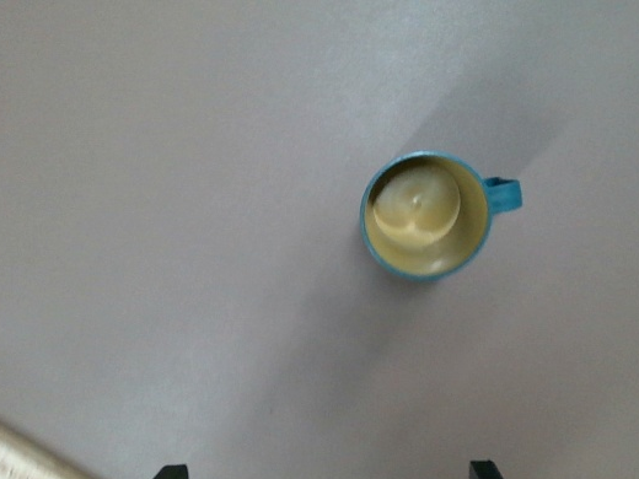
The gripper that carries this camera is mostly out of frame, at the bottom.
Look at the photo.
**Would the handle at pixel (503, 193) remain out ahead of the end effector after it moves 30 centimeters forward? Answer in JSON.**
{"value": false}

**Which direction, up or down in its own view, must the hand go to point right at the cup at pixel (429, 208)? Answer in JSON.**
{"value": "up"}

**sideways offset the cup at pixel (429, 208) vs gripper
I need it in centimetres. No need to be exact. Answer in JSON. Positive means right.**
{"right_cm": 7}

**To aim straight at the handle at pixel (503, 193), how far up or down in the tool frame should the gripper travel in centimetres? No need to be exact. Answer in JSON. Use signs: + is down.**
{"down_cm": -11}

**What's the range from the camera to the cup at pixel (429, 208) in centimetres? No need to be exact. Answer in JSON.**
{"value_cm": 40}

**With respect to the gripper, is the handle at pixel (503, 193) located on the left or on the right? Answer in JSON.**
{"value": "right"}

